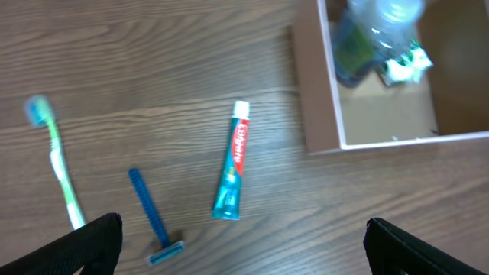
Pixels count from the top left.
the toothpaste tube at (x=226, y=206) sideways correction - Left: 0.9 inches
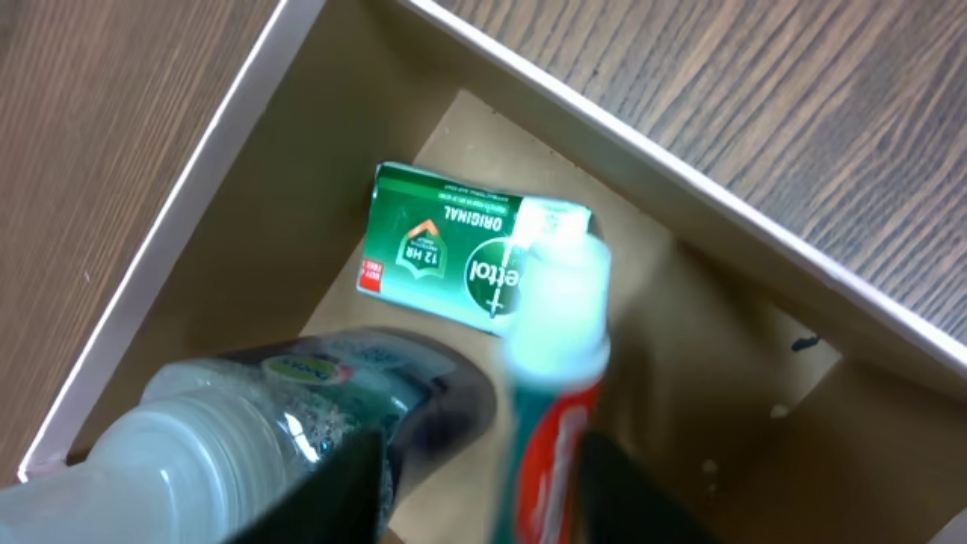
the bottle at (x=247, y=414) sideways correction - Left: 2.2 inches
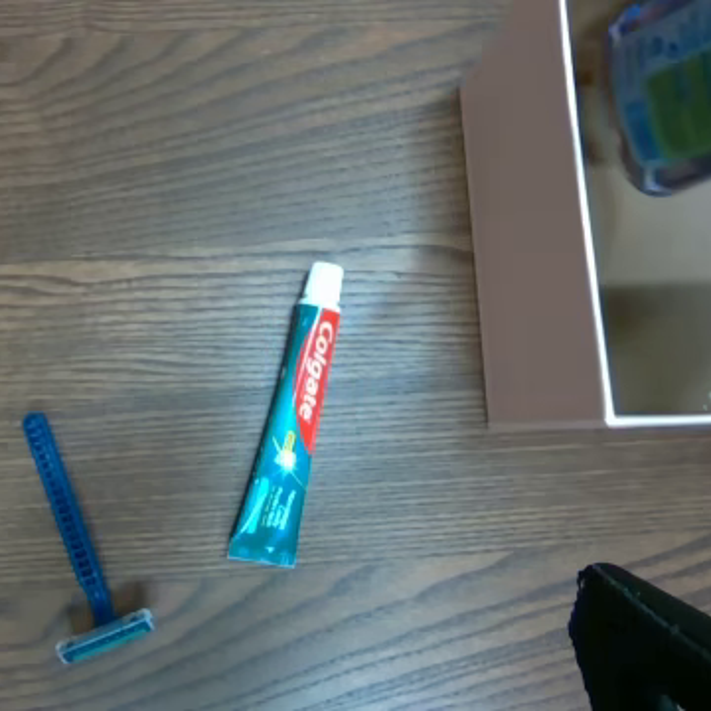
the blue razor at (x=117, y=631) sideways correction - Left: 2.5 inches
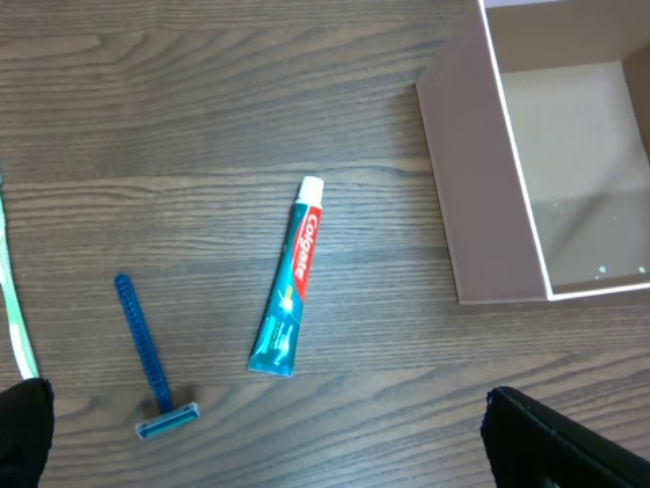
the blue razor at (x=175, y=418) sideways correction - Left: 2.6 inches
